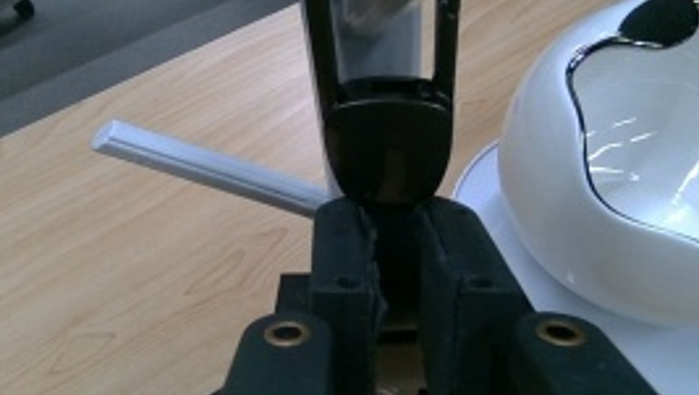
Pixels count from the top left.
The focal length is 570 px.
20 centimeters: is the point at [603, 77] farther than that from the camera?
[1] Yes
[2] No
[1] Yes
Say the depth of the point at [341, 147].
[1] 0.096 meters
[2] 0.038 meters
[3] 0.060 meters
[1] 0.096 meters
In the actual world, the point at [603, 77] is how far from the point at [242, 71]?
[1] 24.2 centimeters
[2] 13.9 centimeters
[1] 24.2 centimeters
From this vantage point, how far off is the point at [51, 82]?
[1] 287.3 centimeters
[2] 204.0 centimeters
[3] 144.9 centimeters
[3] 144.9 centimeters
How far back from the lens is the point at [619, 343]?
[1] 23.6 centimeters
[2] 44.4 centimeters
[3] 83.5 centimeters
[1] 23.6 centimeters
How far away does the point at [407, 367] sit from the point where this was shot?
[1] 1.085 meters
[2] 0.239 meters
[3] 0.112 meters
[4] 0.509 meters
[3] 0.112 meters
